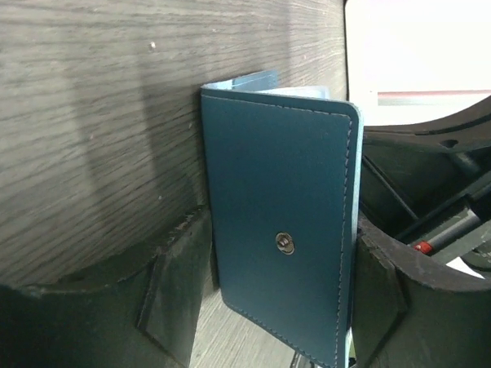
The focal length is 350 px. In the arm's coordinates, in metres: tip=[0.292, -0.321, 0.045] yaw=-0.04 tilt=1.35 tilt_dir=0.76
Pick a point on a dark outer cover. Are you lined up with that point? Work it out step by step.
Dark outer cover: at (280, 180)
Spot straight below the gripper: (237, 214)
Offset right in the image ≈ -0.019 m (as if seen from straight overhead; perspective puts the point's pixel right of the landing spot)
Offset up in the image ≈ 0.017 m
Image right, in the arm's axes = (cos(yaw), sin(yaw)) = (cos(-0.04), sin(-0.04)) = (0.999, -0.040)
Image up, in the arm's axes = (-sin(yaw), cos(yaw)) = (0.040, 0.999)
Move = offset right × image right + offset up × image up = -0.019 × (0.999, -0.040) + 0.017 × (0.040, 0.999) = (-0.018, 0.018) m
Target = tip + move = (0.292, -0.321) + (-0.018, 0.018) = (0.274, -0.303) m
Distance to move = √((-0.018)² + 0.018²) = 0.025 m
Lined up (within 0.02 m)? 0.025 ≥ 0.02, so no
